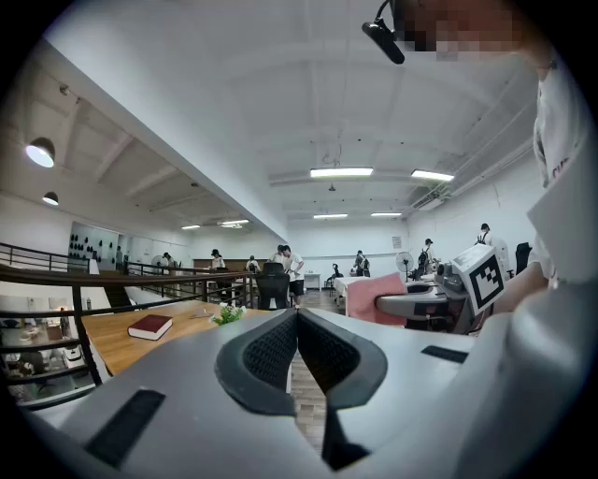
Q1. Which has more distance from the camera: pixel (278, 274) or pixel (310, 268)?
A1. Pixel (310, 268).

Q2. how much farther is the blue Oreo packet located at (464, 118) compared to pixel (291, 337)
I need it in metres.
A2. There isn't a blue Oreo packet in this view.

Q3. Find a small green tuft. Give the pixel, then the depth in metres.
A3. (228, 314), 0.55 m

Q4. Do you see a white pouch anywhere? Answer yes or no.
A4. No.

